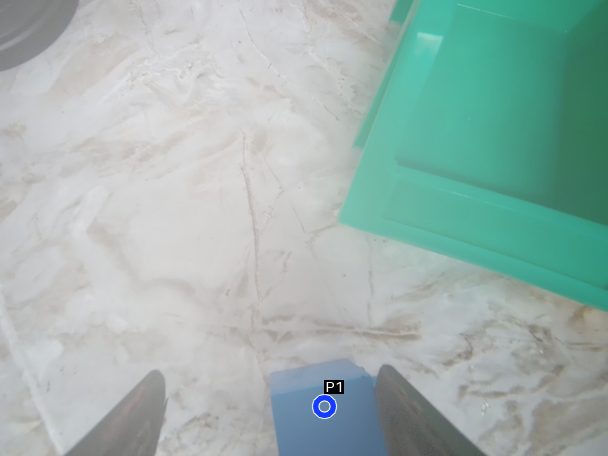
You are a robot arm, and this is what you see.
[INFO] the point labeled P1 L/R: right
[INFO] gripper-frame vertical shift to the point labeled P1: 0.1 cm down
